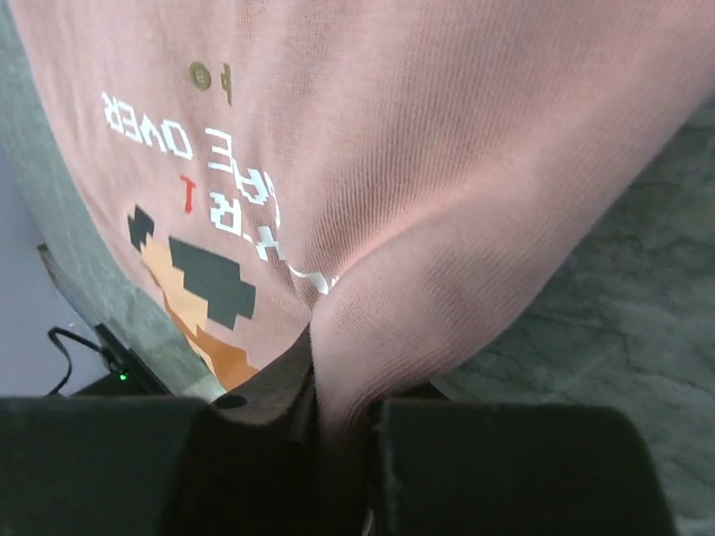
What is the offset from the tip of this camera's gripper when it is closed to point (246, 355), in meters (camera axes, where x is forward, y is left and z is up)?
(0.027, 0.043, -0.018)

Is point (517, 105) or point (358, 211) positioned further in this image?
point (358, 211)

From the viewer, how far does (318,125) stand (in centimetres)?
10.8

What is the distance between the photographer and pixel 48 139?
34.3 cm

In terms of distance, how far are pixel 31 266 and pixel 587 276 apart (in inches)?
29.70

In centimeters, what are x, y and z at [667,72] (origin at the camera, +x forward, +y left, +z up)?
(6.6, -4.6, 3.0)

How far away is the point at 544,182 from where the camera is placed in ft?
0.26

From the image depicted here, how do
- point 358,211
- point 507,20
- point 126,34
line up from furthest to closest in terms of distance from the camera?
point 126,34, point 358,211, point 507,20

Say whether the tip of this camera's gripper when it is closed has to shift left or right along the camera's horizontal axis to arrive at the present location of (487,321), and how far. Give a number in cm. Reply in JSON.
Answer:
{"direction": "right", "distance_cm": 2.9}

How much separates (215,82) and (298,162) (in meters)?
0.05

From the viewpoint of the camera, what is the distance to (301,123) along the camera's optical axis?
0.11 meters

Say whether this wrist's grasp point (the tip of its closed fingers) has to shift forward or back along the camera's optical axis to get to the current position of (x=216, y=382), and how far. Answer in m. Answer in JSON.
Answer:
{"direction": "forward", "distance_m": 0.165}

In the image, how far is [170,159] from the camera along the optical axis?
0.17 metres

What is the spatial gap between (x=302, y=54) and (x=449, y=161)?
4.8 cm

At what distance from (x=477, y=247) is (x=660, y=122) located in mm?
35

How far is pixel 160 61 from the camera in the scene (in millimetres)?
150

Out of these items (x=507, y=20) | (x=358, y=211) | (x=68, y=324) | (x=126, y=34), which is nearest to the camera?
(x=507, y=20)

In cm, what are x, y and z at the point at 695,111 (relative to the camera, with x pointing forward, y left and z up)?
(6.9, -5.3, 2.5)

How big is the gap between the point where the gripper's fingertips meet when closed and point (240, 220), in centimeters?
5.1

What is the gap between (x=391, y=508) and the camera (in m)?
0.03

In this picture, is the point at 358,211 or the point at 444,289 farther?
the point at 358,211

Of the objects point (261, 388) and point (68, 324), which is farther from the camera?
point (68, 324)

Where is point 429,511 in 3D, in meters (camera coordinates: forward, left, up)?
(0.029, -0.004, -0.016)

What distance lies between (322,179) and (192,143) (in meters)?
0.07

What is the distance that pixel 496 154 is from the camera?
8.4cm

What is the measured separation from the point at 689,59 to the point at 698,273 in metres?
0.04

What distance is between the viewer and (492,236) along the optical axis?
81mm
